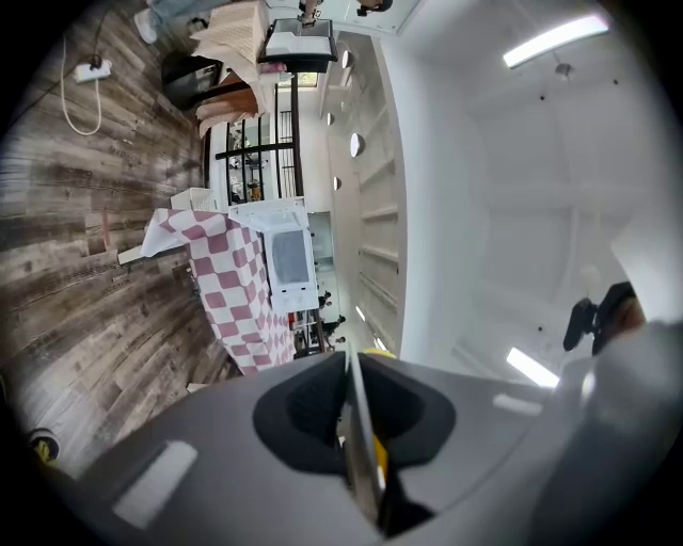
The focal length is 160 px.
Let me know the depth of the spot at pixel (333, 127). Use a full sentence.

The range from the camera to the spot at pixel (333, 127) is 14.6 ft.

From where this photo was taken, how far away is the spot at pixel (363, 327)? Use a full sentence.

The camera depth at the spot at pixel (363, 327) is 20.2 ft.

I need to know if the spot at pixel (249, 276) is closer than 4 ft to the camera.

yes

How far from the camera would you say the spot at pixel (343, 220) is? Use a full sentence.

The picture puts the spot at pixel (343, 220) at a depth of 18.9 ft.

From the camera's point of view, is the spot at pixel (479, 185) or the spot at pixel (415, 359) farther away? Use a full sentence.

Ranking the spot at pixel (415, 359) and the spot at pixel (479, 185) by depth, the farther comes out as the spot at pixel (415, 359).

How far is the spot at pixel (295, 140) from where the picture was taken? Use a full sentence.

The picture puts the spot at pixel (295, 140) at a depth of 4.1 ft.

